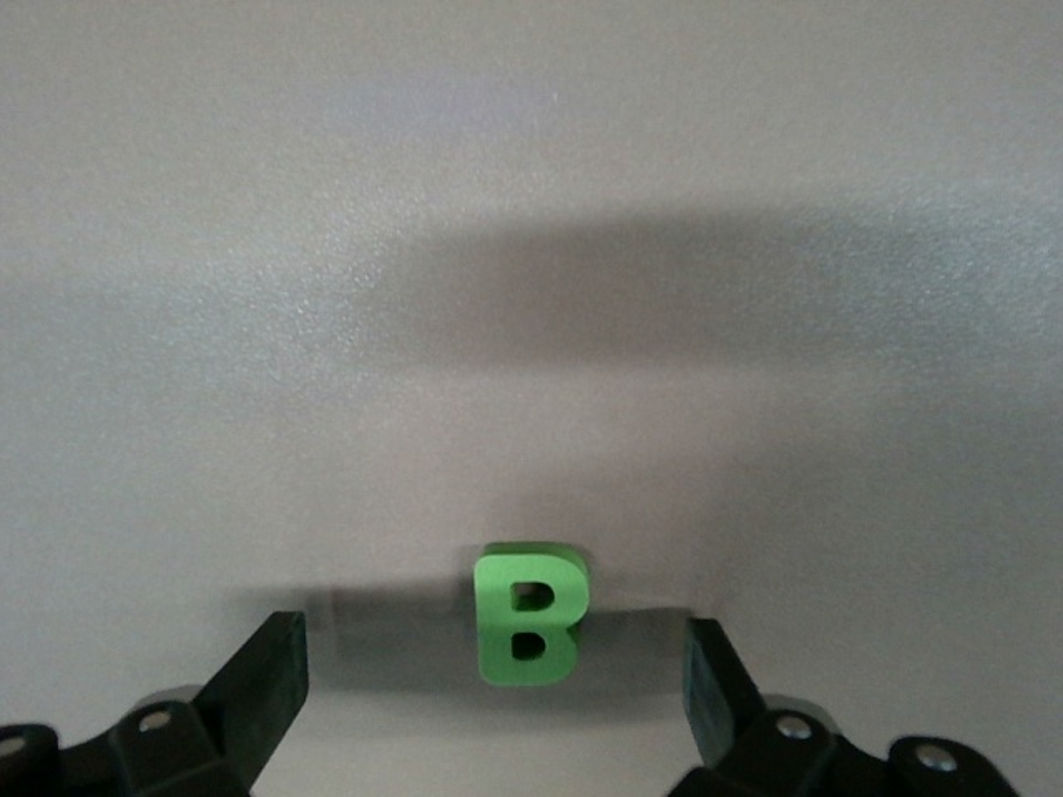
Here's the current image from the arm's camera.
The small green letter at 533,585 width? (Unit: cm)
Somewhere near 2.3 cm.
distance camera the small green letter at 533,585
(Unit: cm)
Its depth is about 14.6 cm.
